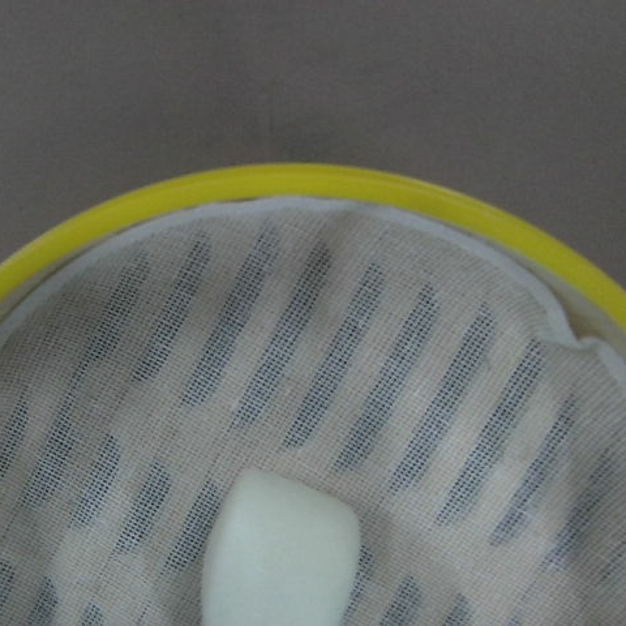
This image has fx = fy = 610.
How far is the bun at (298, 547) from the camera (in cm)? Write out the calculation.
True span ≈ 3.9 cm
Endpoints: (206, 547), (359, 547)
Span in the image = 359 − 206 = 153 px
Depth = focal length × true span ÷ span in the image = 610 × 3.9 ÷ 153 = 15.5 cm
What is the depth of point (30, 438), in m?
0.169
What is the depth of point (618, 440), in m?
0.149
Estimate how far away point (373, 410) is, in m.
0.165
